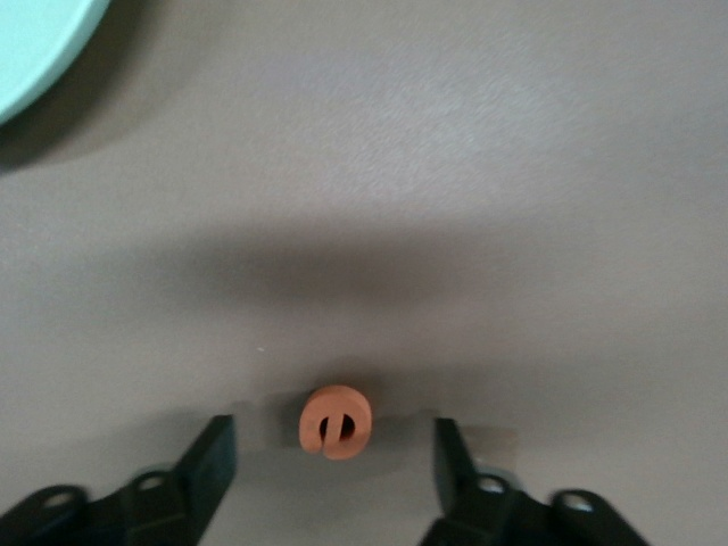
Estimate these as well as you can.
how far is the hand from the blue plate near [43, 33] at the finger tips
0.161 metres
